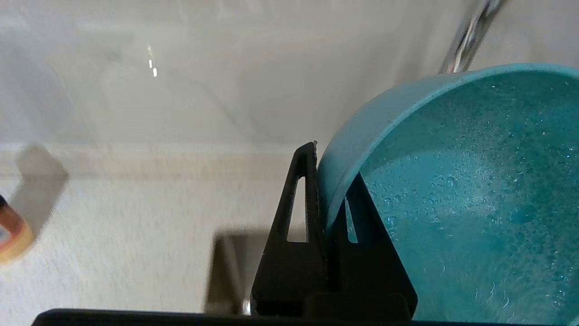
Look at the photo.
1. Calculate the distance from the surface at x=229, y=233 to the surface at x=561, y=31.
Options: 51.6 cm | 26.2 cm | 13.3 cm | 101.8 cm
51.6 cm
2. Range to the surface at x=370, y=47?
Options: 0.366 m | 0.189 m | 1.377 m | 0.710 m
0.366 m
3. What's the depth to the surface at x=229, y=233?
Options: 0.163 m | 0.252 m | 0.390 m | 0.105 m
0.390 m
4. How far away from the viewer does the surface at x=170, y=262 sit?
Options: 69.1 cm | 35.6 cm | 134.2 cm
35.6 cm
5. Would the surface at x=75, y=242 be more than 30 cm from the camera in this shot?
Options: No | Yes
Yes
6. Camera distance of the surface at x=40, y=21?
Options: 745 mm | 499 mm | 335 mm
335 mm
